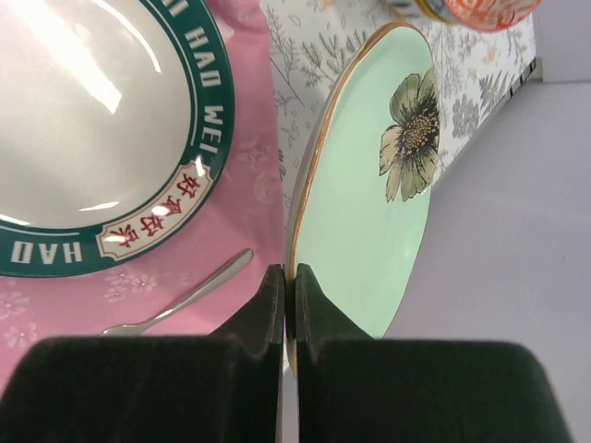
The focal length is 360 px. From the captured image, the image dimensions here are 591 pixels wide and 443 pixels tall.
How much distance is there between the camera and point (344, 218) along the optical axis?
7.39 inches

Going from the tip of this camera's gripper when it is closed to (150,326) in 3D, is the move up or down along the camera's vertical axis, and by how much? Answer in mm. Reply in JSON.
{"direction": "down", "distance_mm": 58}

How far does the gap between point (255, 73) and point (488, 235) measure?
331 mm

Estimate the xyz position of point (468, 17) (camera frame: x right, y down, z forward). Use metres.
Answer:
(0.120, -0.144, 0.249)

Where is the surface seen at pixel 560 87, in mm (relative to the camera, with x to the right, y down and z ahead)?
(390, -204, 529)

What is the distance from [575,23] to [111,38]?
56.1cm

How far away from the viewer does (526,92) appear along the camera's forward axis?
0.551 metres

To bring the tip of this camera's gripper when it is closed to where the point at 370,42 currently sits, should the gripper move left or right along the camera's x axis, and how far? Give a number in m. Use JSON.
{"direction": "right", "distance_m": 0.032}

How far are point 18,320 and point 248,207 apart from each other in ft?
0.553

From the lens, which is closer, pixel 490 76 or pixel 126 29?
pixel 126 29

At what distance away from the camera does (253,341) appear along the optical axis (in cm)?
7.3

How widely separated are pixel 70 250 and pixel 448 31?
0.414 metres

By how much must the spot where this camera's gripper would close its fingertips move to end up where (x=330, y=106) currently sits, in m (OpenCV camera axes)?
(0.014, -0.063, -0.015)

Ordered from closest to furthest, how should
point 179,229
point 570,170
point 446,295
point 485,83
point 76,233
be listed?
point 76,233, point 179,229, point 446,295, point 570,170, point 485,83

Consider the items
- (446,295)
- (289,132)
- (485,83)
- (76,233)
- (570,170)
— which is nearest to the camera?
(76,233)

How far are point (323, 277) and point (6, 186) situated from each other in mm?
179

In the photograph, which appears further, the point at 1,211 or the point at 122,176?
the point at 122,176

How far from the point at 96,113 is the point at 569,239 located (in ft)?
1.469

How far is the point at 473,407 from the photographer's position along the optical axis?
0.030 m

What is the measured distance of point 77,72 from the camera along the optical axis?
201 mm

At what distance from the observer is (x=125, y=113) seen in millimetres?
221

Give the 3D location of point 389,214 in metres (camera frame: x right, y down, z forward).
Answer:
(0.060, -0.007, 0.235)

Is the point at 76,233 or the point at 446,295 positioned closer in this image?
the point at 76,233

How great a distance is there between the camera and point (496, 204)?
0.450m

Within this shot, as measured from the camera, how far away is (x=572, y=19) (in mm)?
468

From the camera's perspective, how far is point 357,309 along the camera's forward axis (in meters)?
0.220

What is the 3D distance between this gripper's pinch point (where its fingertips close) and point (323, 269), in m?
0.031
